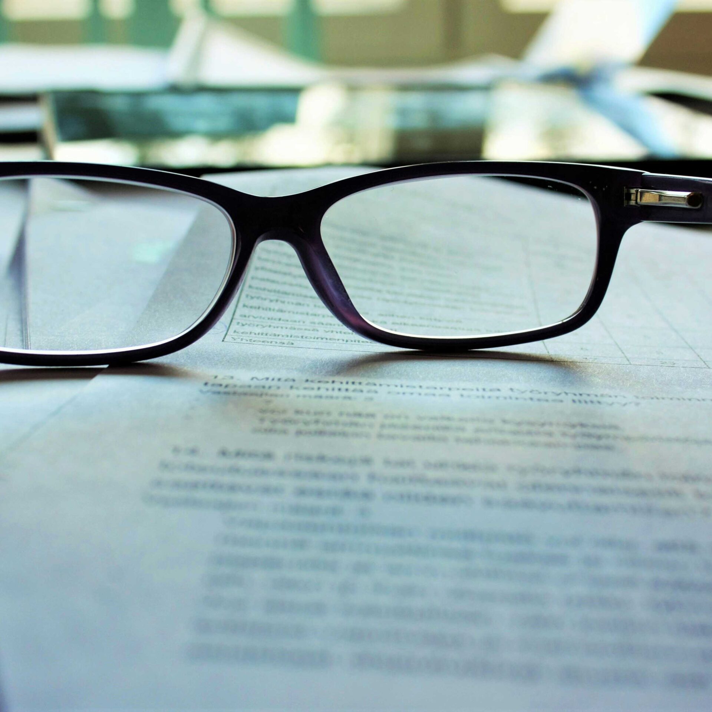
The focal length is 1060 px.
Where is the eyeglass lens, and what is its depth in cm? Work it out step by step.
Position in the image: (464, 253)
Edges: (329, 255), (596, 253)
Apparent span = sqrt((596 - 329)^2 + (255 - 253)^2) = 267 px
Real span: about 5.4 cm
Depth = focal length * real span / apparent span = 1060 * 5.4 / 267 = 21.4 cm
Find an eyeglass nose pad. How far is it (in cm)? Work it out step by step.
Position in the image: (321, 275)
Edges: (287, 229), (362, 330)
Apparent span = sqrt((362 - 287)^2 + (330 - 229)^2) = 126 px
Real span: about 2.2 cm
Depth = focal length * real span / apparent span = 1060 * 2.2 / 126 = 18.5 cm
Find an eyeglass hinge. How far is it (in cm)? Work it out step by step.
Position in the image: (663, 198)
Edges: (625, 195), (701, 201)
Apparent span = sqrt((701 - 625)^2 + (201 - 195)^2) = 76 px
Real span: about 1.3 cm
Depth = focal length * real span / apparent span = 1060 * 1.3 / 76 = 18.1 cm
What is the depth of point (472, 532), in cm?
13.9
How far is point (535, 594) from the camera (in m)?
0.132
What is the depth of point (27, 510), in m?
0.141
